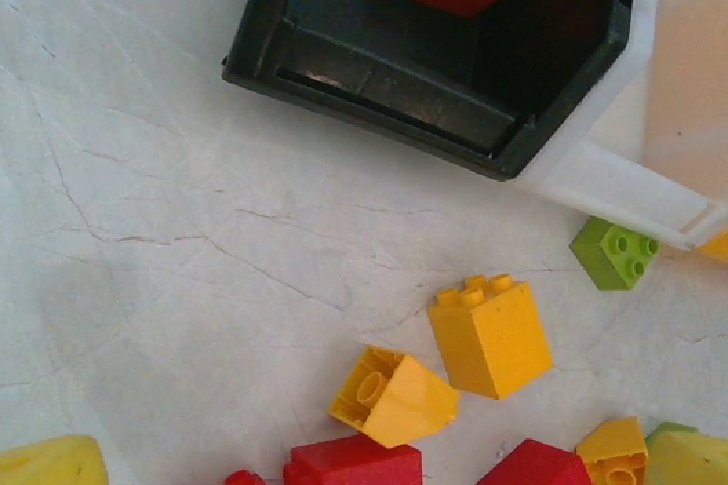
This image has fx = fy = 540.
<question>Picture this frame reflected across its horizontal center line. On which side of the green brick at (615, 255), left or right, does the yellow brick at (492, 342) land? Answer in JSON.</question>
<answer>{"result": "left"}</answer>
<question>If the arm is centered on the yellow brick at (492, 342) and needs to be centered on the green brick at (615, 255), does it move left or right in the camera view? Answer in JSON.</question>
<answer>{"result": "right"}</answer>
